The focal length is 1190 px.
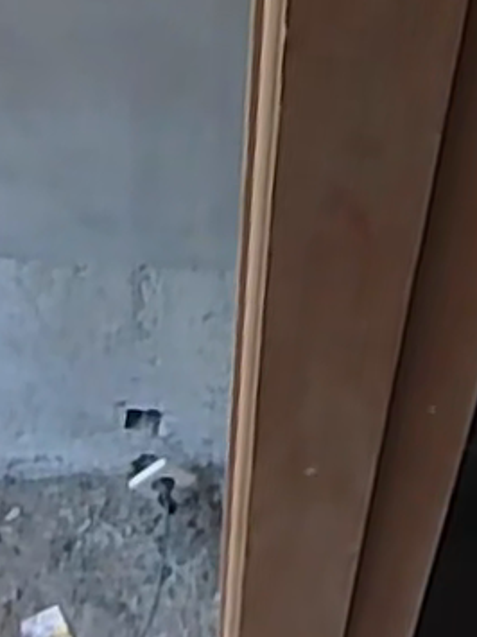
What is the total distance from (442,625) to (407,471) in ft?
3.715

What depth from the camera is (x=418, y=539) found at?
1.899 ft

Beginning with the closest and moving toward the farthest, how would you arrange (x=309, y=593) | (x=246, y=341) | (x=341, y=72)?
(x=341, y=72)
(x=246, y=341)
(x=309, y=593)

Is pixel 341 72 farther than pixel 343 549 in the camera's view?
No

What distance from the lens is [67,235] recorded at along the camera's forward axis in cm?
156.9

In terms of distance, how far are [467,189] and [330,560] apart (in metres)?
0.226

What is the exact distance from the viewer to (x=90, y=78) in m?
1.418

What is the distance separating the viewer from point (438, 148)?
0.412 metres

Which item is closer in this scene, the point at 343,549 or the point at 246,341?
the point at 246,341

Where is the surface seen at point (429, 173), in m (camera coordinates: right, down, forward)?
(0.067, -0.051, 0.420)

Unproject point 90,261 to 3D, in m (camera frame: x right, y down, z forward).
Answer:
(-0.199, -0.077, 1.598)

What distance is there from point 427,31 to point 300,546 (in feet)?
0.914

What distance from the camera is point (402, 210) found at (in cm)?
43.3

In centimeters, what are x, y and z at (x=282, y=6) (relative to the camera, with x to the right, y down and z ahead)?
(1.4, -10.0, 38.3)

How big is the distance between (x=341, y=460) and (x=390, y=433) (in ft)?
0.088

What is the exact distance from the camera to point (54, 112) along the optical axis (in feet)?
4.709

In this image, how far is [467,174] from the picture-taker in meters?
0.427

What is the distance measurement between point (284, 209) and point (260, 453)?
0.132 m

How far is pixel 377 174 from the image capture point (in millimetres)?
424

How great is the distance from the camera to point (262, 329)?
47.7 centimetres

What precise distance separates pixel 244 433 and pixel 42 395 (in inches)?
51.19

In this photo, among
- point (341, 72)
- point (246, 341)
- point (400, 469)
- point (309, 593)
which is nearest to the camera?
point (341, 72)
